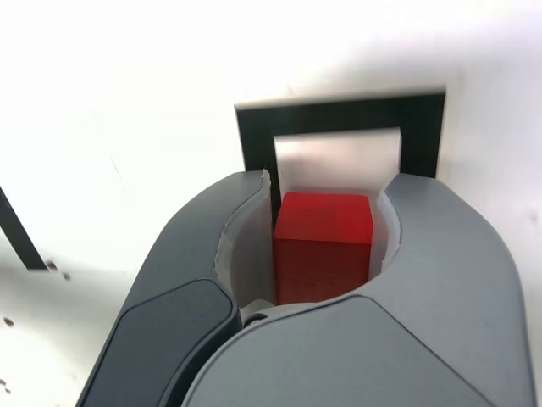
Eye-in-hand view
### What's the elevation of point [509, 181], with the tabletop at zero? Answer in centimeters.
Approximately 0.0 centimetres

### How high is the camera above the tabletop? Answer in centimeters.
Approximately 16.2 centimetres

